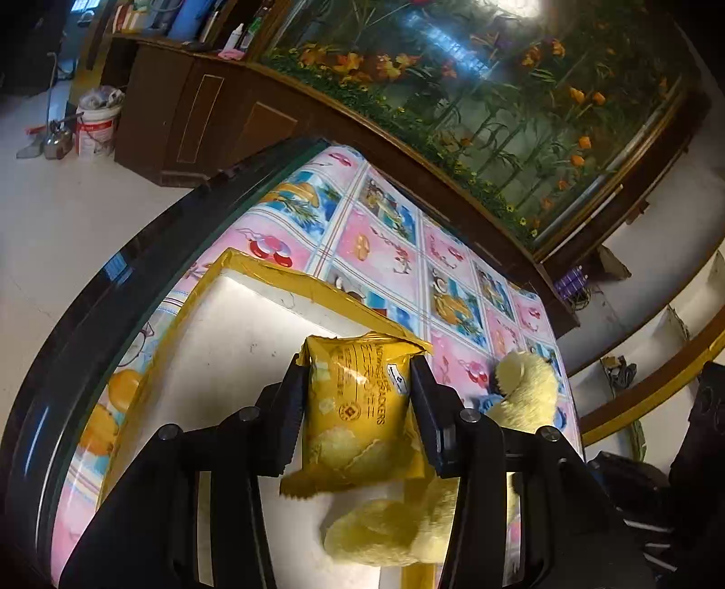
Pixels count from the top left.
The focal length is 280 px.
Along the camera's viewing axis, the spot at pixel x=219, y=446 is 6.3 cm out.
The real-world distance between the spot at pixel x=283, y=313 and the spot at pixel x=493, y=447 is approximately 19.5 cm.
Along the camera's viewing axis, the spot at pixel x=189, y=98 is 84.1 cm out.
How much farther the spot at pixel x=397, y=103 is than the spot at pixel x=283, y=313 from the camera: 80.3 cm.
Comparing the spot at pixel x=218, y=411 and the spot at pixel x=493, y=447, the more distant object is the spot at pixel x=218, y=411.
